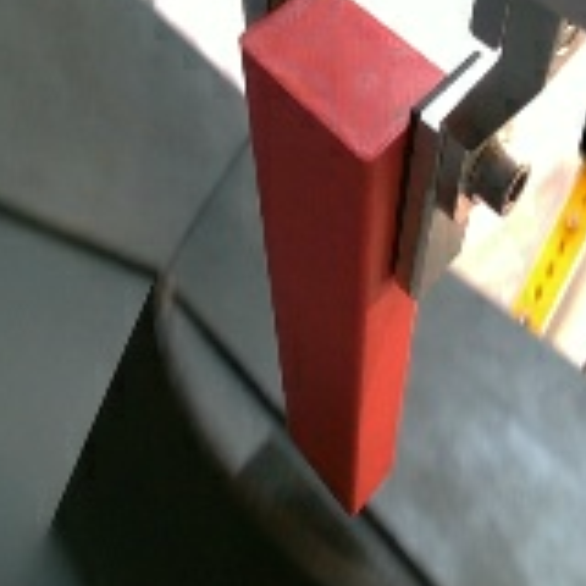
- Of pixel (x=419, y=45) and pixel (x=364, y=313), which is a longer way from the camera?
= pixel (x=419, y=45)
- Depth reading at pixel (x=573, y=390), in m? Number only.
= 0.429
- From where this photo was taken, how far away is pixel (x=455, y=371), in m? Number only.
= 0.443
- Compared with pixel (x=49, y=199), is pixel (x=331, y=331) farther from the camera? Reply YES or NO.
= NO
